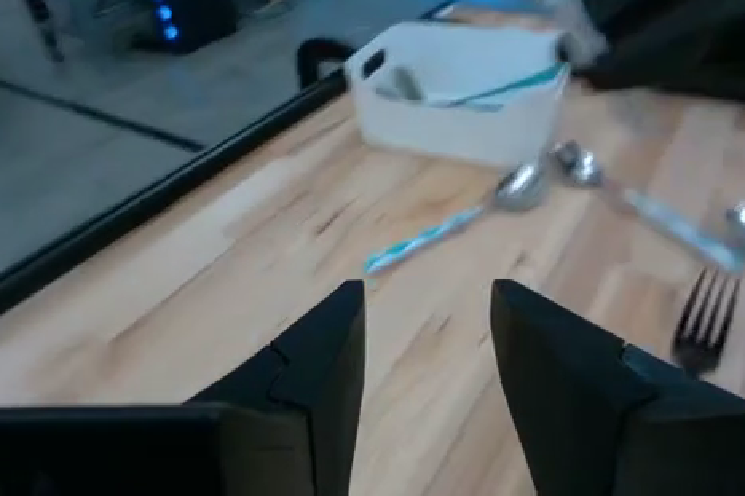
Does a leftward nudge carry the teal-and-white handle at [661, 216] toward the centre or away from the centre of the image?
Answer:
toward the centre
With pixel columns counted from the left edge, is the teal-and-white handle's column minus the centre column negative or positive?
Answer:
positive
